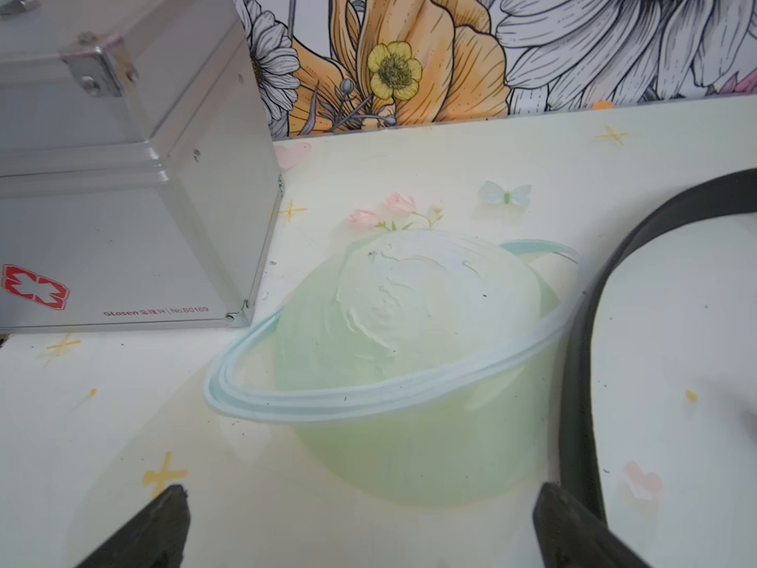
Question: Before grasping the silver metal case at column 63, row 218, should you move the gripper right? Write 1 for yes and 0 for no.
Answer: 0

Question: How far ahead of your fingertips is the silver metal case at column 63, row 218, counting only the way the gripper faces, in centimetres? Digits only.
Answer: 10.5

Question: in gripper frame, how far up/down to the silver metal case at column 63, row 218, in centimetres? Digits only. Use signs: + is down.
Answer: -4.7

